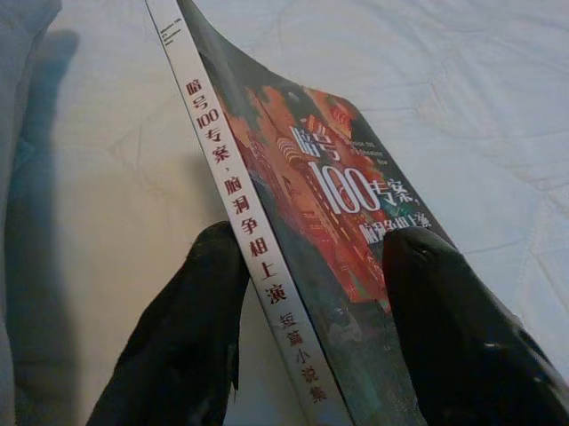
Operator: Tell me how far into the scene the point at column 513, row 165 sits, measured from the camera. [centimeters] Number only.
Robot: 20.7
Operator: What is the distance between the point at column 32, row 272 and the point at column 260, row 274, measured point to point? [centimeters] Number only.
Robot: 12.7
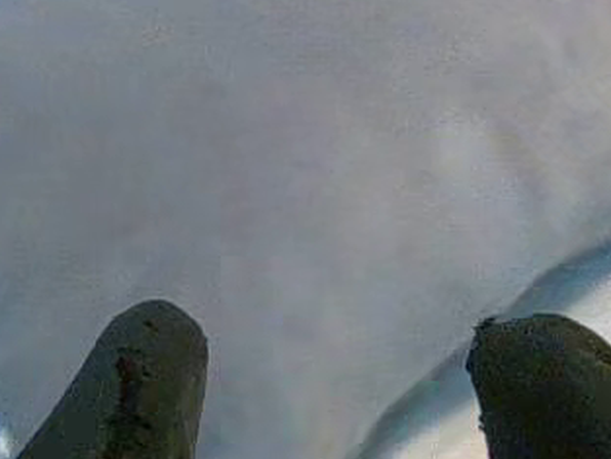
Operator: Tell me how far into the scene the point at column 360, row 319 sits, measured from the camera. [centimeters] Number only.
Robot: 26.8
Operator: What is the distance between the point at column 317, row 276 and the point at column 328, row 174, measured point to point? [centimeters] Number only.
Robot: 4.0
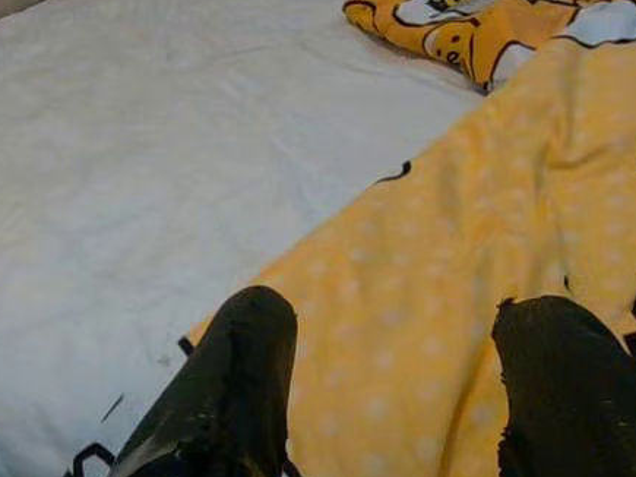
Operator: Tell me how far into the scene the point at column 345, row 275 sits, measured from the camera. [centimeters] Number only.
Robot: 34.7
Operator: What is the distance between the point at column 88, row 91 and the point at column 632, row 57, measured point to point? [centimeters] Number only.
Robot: 61.3
